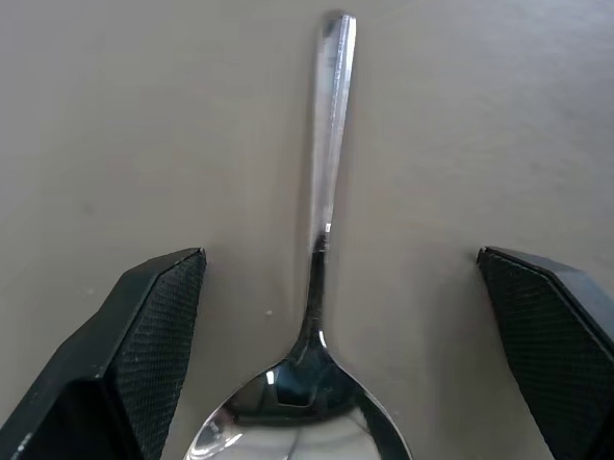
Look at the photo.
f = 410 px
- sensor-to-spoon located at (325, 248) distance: 103 millimeters
